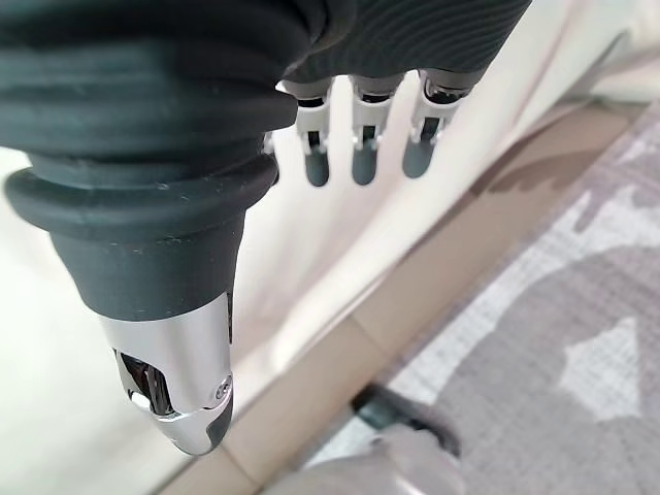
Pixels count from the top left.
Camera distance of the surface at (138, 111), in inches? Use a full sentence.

The range from the camera to the surface at (138, 111) is 1.7 in.

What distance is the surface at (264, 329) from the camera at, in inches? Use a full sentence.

The distance between the lens and the surface at (264, 329) is 12.1 in.

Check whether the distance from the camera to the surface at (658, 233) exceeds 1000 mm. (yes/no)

no

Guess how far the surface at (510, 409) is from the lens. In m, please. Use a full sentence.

Along the camera's viewing axis, the surface at (510, 409) is 0.557 m out.

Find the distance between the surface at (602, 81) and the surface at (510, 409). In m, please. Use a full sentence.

Measured in 3D, the distance from the surface at (602, 81) to the surface at (510, 409) is 0.496 m.

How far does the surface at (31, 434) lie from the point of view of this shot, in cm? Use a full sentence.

The surface at (31, 434) is at a depth of 23.2 cm.

